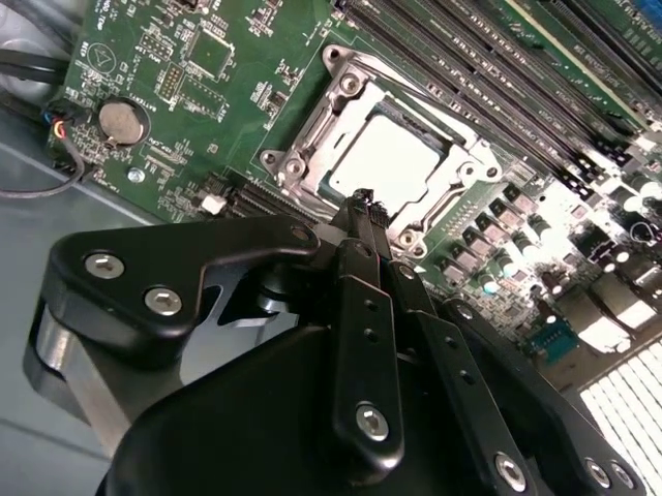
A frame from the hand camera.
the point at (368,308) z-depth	9 centimeters.
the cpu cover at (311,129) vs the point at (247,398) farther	The cpu cover at (311,129).
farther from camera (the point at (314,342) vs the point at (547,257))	The point at (547,257).
